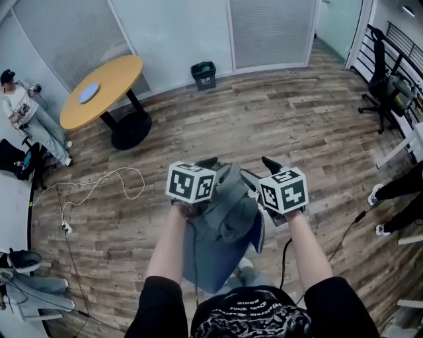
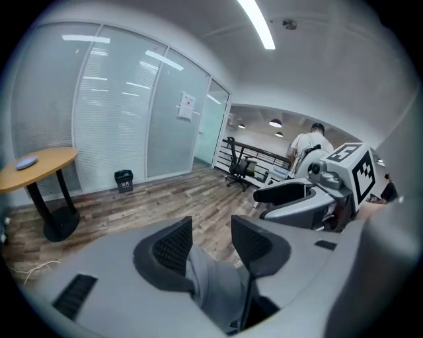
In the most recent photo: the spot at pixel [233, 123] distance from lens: 5.1 m.
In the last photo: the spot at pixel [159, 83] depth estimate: 1.2 m.
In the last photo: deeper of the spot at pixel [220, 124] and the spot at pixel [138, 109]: The spot at pixel [220, 124].
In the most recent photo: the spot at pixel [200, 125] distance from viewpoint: 2.3 m.
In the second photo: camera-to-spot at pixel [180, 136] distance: 1.9 m.
